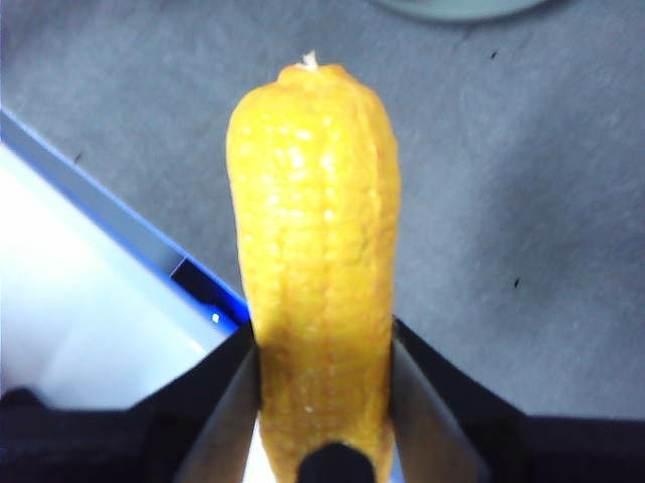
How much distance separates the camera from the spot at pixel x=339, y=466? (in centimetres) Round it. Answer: 9 cm
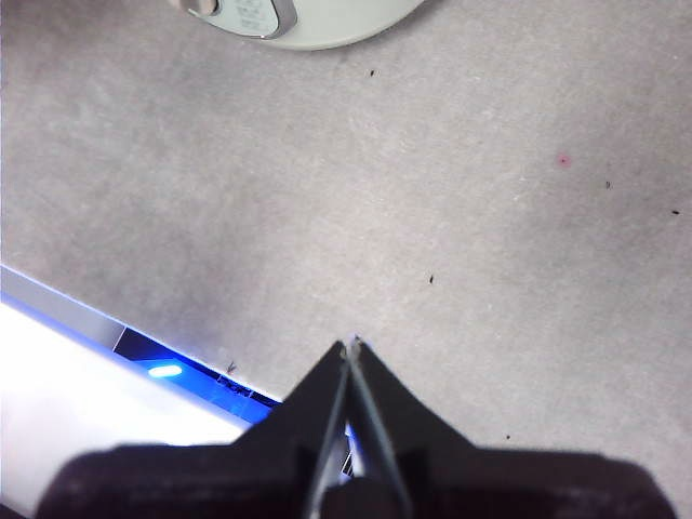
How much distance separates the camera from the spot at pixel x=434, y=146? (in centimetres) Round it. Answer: 38 cm
